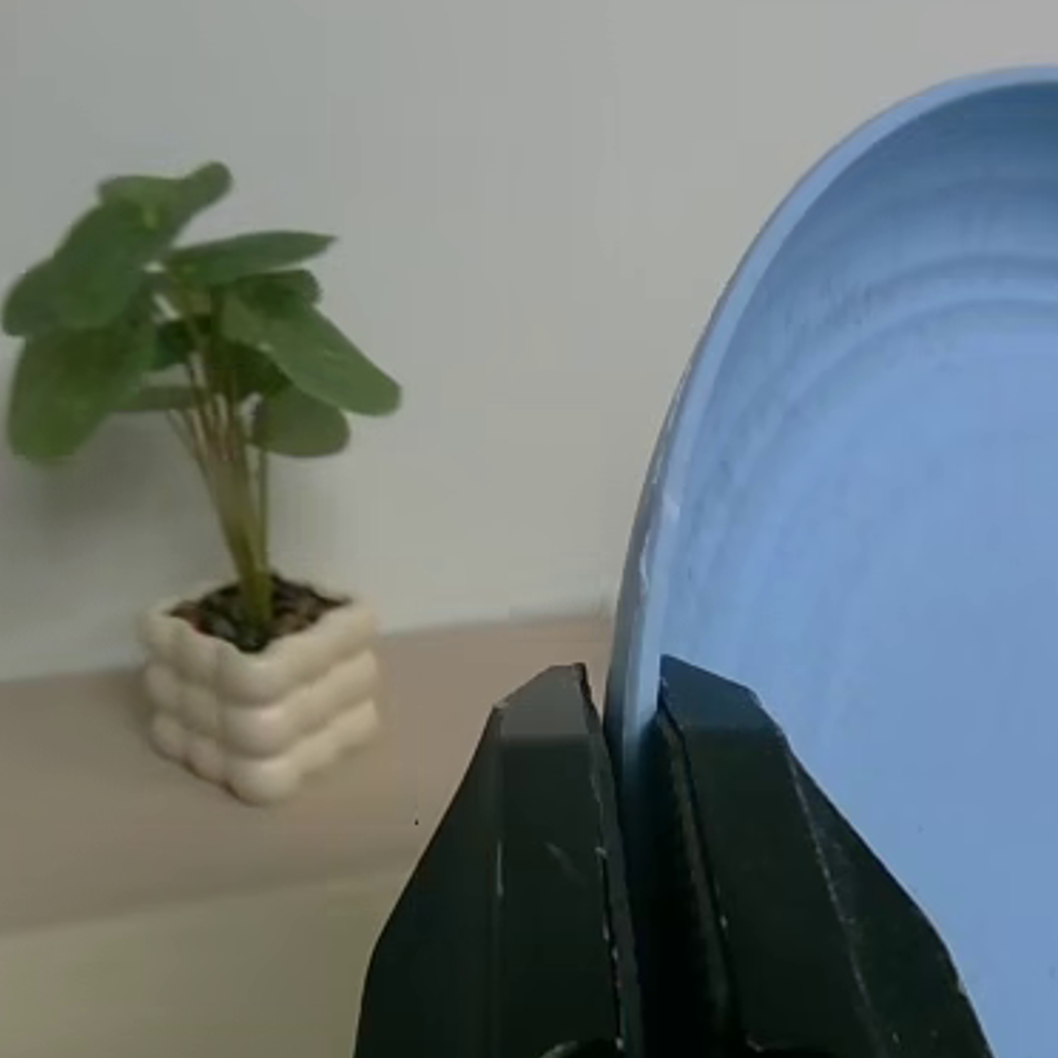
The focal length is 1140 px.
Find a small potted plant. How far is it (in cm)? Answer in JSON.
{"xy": [140, 319], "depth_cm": 43.3}
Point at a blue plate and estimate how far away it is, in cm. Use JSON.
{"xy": [1030, 496], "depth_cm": 15.0}
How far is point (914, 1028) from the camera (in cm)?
6.2
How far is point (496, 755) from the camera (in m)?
0.08
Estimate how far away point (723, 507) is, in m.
0.12
